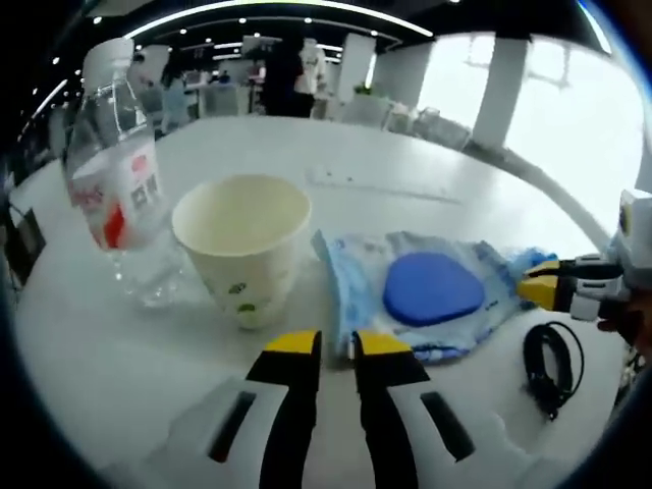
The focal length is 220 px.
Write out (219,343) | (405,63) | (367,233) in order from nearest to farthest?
(219,343)
(367,233)
(405,63)

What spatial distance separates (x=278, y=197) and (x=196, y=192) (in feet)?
0.158

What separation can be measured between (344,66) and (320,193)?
5416 mm

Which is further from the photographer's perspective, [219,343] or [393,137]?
[393,137]

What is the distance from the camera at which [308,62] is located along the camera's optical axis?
5.627 ft

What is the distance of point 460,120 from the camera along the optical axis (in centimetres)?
253.5

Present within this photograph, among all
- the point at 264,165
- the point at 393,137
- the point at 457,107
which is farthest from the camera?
the point at 457,107

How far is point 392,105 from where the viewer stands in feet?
5.635

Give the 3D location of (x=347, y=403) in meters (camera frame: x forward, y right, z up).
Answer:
(0.099, 0.008, -0.096)

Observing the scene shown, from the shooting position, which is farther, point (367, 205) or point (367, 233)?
point (367, 205)

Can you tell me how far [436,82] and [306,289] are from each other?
4.390 meters

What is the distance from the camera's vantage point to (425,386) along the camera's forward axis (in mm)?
61

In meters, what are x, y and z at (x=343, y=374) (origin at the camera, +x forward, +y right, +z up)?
(0.114, 0.006, -0.083)

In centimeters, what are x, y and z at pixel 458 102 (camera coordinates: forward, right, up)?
(248.1, 195.8, 214.8)

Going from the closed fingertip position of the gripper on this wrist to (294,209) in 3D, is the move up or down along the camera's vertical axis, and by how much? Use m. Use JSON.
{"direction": "up", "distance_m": 0.066}

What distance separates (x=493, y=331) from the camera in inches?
5.74

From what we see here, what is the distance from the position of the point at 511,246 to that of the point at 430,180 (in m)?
0.214

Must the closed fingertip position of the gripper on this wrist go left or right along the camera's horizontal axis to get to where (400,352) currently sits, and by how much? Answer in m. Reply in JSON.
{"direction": "right", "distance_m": 0.033}

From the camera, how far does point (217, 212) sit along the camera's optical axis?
11.2 cm

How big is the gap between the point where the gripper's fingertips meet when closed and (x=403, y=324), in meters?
0.057

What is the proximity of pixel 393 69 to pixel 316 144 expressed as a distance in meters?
5.501

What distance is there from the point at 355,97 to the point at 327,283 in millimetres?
1986

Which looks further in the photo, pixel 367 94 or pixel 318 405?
pixel 367 94

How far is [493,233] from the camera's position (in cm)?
29.1

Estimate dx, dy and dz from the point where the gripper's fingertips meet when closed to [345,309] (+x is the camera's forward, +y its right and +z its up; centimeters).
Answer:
(0.9, 1.0, 0.6)

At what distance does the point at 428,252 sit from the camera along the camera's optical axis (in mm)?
199

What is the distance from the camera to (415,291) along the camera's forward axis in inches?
6.26
